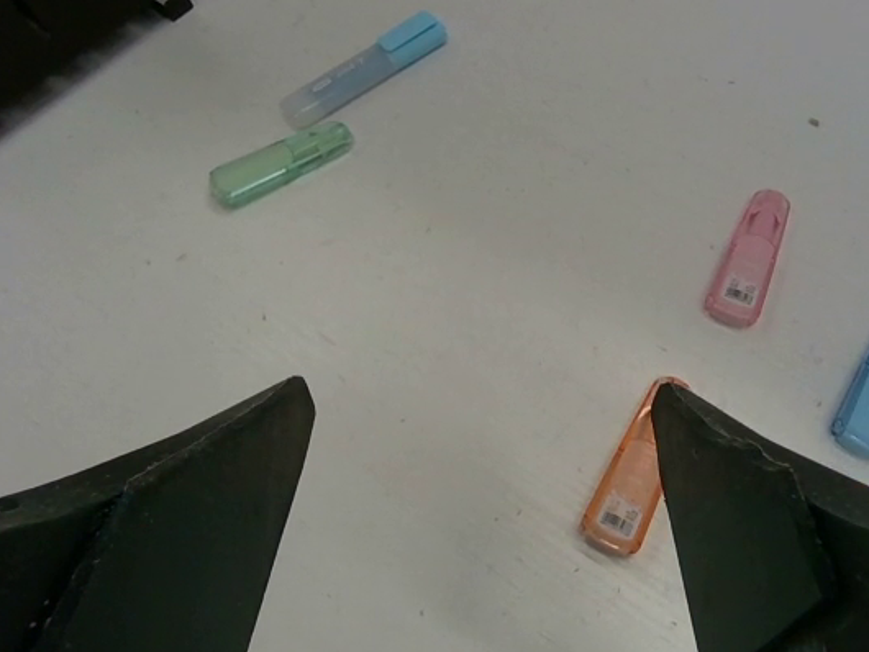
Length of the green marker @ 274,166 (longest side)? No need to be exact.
3 inches
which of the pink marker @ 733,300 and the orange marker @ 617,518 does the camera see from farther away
the pink marker
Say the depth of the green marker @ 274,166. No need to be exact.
15 inches
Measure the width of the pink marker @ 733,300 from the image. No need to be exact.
1 inch
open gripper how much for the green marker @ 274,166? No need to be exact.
1 inch
